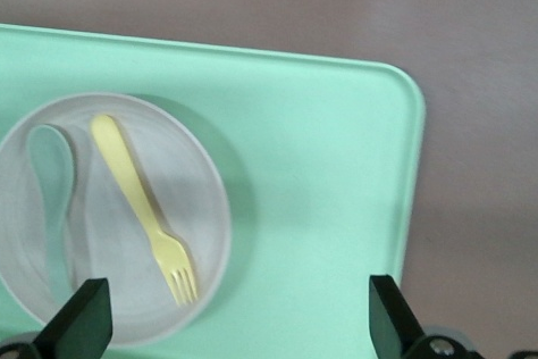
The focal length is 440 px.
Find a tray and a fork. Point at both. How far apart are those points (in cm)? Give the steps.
Tray: pixel (310, 139), depth ≈ 33.2 cm
Fork: pixel (171, 258), depth ≈ 34.3 cm
Gap across the image ≈ 14.2 cm
Depth gap = 34.3 - 33.2 = 1.1 cm
Distance = sqrt(gap across the image^2 + depth gap^2) = sqrt(14.2^2 + 1.1^2) = 14.2 cm
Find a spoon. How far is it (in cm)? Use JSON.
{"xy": [48, 145], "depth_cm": 34.2}
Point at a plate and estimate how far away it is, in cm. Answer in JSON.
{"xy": [106, 244], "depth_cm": 35.5}
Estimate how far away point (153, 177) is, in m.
0.35
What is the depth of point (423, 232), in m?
0.33
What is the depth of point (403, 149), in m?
0.32
